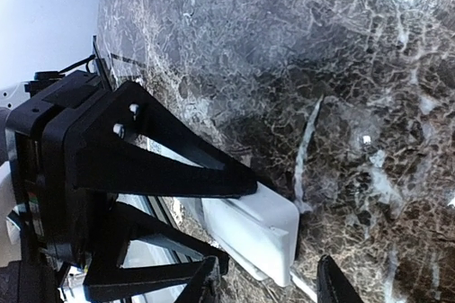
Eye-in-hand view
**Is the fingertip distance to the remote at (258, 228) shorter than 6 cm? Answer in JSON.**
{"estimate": true}

